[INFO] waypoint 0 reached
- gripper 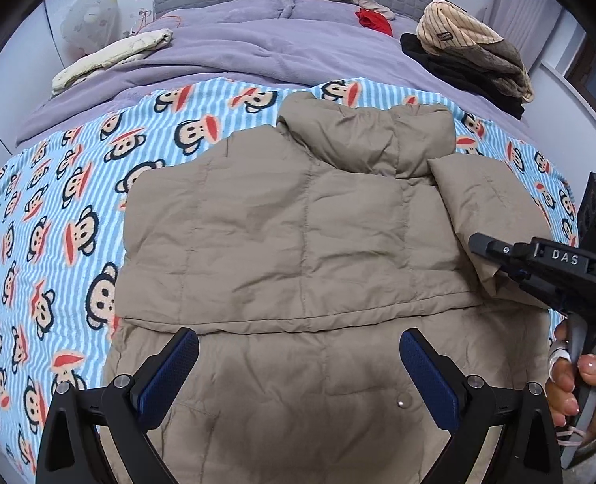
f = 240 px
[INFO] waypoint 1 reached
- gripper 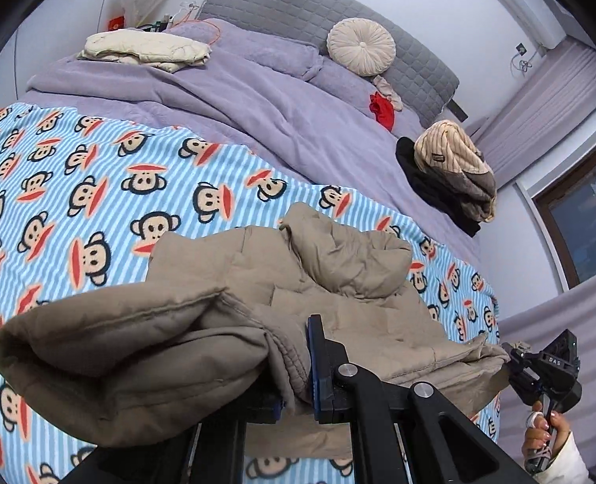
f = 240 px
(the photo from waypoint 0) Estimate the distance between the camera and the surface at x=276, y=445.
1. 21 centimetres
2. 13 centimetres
2.
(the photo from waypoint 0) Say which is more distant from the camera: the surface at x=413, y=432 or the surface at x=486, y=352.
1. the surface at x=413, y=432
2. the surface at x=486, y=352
2.
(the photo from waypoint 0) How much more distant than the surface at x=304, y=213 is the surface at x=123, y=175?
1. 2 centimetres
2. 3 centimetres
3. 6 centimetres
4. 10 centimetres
3.
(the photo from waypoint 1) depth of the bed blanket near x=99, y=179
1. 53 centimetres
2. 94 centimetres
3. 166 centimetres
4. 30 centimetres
4.
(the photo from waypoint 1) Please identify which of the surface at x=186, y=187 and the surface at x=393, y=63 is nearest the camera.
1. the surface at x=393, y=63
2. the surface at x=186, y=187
2.
